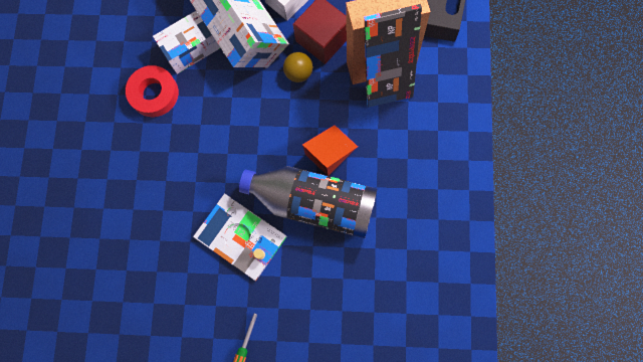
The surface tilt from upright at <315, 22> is 90°.
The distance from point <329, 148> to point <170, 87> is 233 mm.
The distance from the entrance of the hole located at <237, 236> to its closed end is 5 mm.
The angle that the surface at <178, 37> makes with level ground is 0°.
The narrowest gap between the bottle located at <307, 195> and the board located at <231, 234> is 18 mm.
